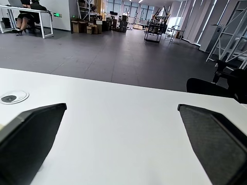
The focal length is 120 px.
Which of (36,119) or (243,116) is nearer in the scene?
(36,119)

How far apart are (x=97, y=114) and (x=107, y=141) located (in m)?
0.08

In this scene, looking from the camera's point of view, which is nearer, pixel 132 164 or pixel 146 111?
pixel 132 164

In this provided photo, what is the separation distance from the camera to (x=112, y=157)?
20.0 centimetres

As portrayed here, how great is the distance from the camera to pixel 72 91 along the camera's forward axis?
333 millimetres

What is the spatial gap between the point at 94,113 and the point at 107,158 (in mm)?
114

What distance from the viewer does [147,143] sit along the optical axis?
236mm

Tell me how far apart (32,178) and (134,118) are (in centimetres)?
23.8

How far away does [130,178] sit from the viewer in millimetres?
178

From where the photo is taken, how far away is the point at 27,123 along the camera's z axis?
0.06 meters

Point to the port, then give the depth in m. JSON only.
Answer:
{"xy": [9, 97], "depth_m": 0.276}

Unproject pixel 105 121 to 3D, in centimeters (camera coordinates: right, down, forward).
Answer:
(-3.9, 5.1, 26.4)

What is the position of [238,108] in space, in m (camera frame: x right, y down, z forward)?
(0.410, 0.035, 0.414)

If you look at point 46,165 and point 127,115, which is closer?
point 46,165

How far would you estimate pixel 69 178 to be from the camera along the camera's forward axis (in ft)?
0.54

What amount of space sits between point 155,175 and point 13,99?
34.4 centimetres

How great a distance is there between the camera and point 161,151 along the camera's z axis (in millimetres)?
225

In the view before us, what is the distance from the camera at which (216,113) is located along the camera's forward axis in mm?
65
